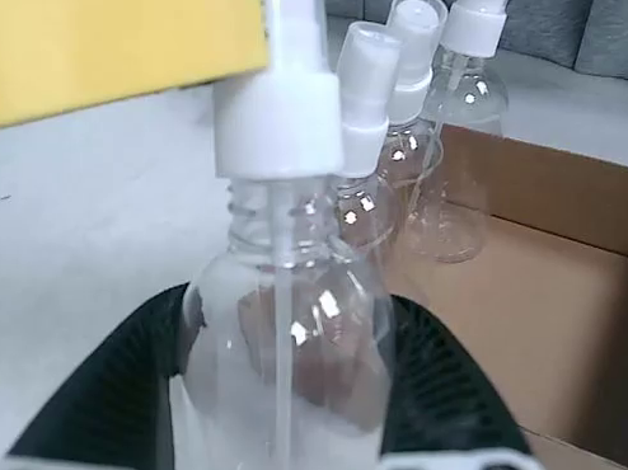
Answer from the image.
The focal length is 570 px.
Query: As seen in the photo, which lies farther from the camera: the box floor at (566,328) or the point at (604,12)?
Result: The point at (604,12), by depth.
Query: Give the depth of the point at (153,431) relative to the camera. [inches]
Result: I'd estimate 3.5 inches.
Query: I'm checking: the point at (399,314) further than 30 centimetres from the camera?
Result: no
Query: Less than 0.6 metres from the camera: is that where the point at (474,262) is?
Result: yes
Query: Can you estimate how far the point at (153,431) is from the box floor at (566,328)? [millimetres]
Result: Somewhere around 244 millimetres.
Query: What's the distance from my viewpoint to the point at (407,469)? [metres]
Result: About 0.078 metres from the camera.
